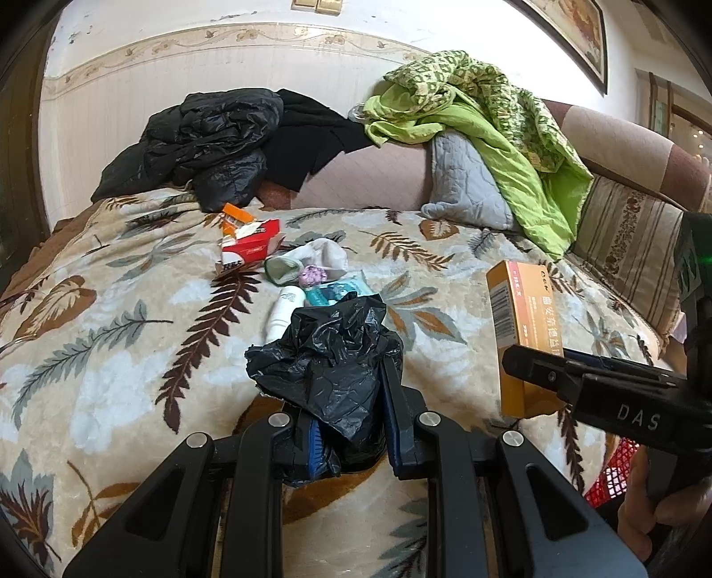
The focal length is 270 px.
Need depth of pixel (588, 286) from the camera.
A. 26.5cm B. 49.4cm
B
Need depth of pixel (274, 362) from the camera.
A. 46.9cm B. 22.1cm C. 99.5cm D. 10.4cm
D
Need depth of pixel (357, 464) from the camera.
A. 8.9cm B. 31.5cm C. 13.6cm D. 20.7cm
A
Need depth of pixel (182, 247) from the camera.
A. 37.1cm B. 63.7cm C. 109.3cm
A
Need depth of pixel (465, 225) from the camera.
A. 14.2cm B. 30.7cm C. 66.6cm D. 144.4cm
C
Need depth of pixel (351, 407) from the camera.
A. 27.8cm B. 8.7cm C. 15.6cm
B
